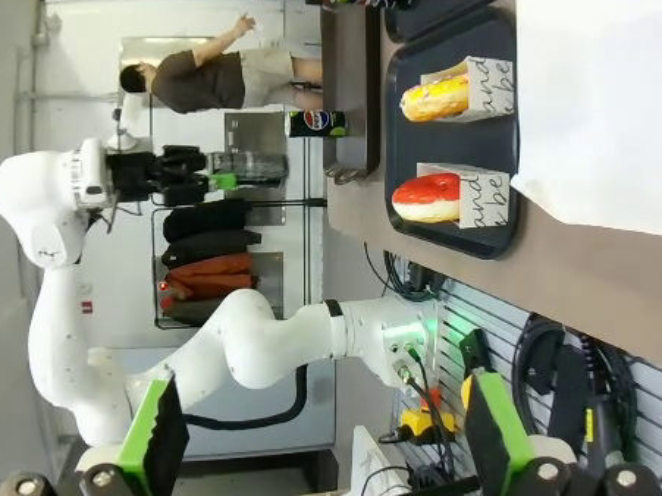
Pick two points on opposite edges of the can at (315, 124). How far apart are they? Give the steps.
Physical size ≈ 11.9 cm
Edges: (285, 124), (347, 124)
Size in pixels = 347 − 285 = 62 px
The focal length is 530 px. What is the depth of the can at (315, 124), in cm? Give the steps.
Distance = focal length × physical size ÷ size in pixels = 530 × 11.9 ÷ 62 = 101.7 cm
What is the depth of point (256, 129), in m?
4.124
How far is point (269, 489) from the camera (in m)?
3.958
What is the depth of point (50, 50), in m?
3.586
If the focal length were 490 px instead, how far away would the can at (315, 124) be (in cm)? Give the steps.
Distance = focal length × physical size ÷ size in pixels = 490 × 11.9 ÷ 62 = 94.0 cm
